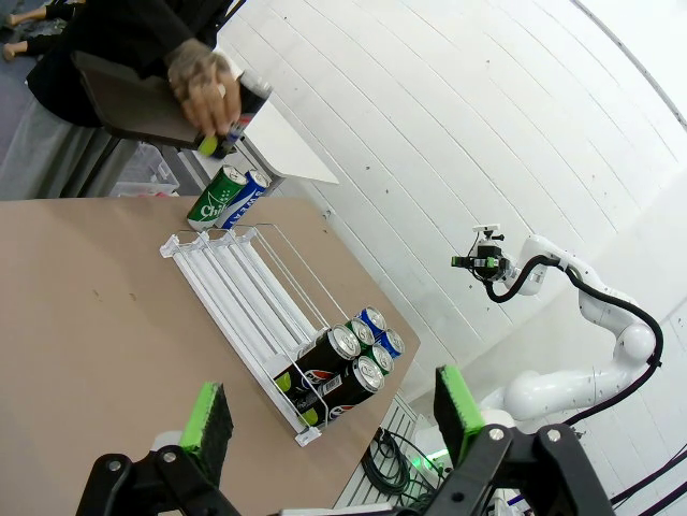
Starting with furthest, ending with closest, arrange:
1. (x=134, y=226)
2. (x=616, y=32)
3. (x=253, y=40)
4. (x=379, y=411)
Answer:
(x=253, y=40), (x=616, y=32), (x=379, y=411), (x=134, y=226)

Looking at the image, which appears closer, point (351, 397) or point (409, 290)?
point (351, 397)

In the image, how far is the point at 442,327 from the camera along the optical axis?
2.11 meters

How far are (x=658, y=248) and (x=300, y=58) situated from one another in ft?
8.09

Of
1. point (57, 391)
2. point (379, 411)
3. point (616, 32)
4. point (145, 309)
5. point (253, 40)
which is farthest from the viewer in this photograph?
point (253, 40)

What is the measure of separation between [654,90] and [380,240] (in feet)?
6.28

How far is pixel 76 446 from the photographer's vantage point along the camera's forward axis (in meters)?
0.29

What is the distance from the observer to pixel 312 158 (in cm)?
169.3

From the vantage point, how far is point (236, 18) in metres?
2.47

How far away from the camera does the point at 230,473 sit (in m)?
0.41

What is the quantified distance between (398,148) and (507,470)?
7.098ft

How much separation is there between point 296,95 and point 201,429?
2494mm

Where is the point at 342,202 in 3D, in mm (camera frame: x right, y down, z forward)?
(14, -348, 2263)

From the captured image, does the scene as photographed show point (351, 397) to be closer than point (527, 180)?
Yes

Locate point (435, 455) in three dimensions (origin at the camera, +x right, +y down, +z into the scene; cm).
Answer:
(25.9, 52.7, 95.1)

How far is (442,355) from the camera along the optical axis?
2.13 meters

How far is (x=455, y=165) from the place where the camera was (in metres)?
2.02

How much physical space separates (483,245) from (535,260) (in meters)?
0.15

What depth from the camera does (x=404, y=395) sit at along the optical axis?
2.23 meters

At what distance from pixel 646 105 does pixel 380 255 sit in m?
1.84

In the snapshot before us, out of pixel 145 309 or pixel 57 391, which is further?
pixel 145 309

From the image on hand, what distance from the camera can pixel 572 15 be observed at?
166.2 centimetres

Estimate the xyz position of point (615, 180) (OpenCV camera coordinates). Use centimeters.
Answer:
(148.3, -44.1, 169.3)
